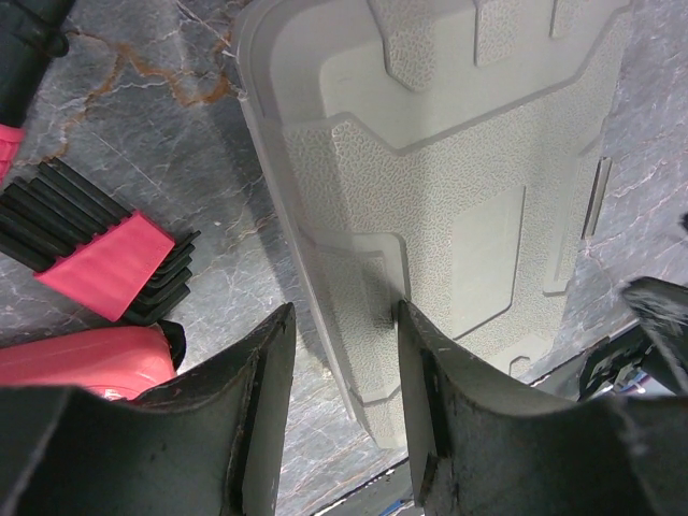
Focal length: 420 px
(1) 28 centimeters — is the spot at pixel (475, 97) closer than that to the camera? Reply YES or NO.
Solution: YES
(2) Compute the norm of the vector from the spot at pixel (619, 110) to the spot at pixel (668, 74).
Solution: Straight line: 4 centimeters.
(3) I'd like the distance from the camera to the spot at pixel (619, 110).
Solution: About 22 centimeters.
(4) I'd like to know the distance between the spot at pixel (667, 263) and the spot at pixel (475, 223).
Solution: Best guess: 34 centimeters.
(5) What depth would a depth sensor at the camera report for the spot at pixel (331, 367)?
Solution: 17 centimeters.
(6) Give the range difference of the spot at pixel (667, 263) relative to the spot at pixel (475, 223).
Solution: Around 23 centimeters deeper.
